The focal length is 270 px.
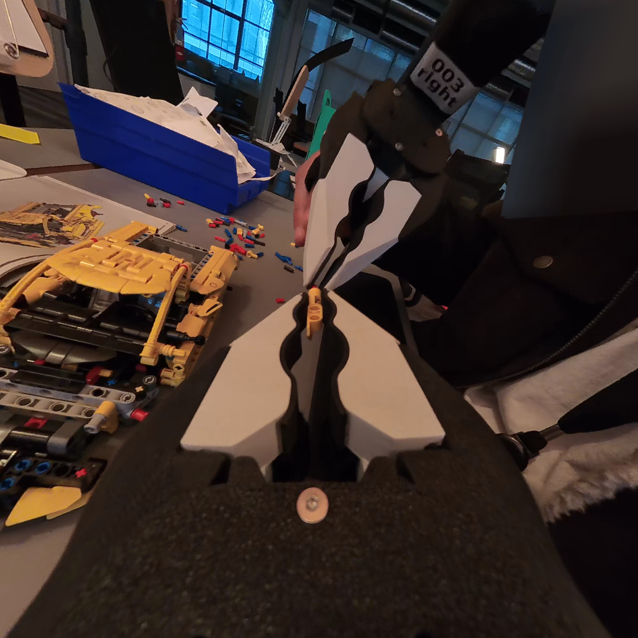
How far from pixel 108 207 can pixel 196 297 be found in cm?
25.6

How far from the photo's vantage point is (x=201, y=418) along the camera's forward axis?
70mm

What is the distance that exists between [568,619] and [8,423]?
0.210m

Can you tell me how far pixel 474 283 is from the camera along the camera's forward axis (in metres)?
0.306

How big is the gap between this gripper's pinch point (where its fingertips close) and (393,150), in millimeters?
112

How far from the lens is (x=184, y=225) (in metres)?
0.411

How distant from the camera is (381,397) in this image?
0.076m

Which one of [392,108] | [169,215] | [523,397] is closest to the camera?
[392,108]

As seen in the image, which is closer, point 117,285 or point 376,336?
point 376,336

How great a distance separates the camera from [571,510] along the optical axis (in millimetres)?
181

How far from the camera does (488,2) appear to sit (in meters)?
0.124

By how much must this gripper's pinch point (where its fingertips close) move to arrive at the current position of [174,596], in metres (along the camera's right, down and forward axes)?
(-0.021, 0.055, -0.113)

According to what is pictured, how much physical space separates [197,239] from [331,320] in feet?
1.134

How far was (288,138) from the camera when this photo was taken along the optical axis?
2.868 m

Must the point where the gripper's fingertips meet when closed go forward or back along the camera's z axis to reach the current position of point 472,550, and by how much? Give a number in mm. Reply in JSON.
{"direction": "back", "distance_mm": 108}

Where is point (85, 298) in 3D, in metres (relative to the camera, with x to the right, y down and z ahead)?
(-0.179, -0.016, 0.205)

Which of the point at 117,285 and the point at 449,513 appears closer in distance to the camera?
the point at 449,513

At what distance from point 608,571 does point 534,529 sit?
7.24 inches

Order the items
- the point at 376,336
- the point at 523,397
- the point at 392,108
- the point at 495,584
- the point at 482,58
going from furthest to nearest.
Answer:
1. the point at 523,397
2. the point at 392,108
3. the point at 482,58
4. the point at 376,336
5. the point at 495,584

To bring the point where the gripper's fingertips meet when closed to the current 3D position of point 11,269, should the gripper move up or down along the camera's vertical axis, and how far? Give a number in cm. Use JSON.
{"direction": "up", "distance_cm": 2.1}

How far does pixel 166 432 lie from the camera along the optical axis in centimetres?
6.6

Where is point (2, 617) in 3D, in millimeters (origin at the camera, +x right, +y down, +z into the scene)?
(-124, 117, 105)

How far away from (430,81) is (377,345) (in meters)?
0.190

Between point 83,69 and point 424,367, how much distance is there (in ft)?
2.846

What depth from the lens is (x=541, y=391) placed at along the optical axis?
23.9 centimetres

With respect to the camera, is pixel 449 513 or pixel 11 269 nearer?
pixel 449 513

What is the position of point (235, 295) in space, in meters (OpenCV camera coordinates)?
(-0.100, -0.028, 0.318)
